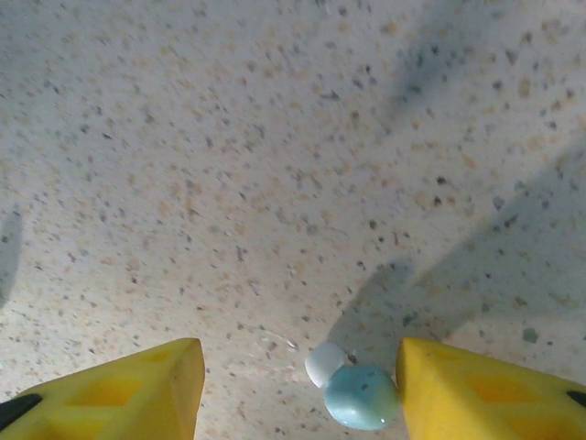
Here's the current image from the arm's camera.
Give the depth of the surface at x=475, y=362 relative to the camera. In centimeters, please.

That's 7.4 cm.

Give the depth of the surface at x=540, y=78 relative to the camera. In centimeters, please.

That's 8.2 cm.

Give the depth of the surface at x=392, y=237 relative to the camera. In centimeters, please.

That's 9.8 cm.

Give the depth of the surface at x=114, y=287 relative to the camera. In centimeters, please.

That's 13.8 cm.

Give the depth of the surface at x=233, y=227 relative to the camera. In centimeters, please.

That's 11.6 cm.

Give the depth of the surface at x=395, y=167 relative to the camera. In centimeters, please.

That's 9.6 cm.

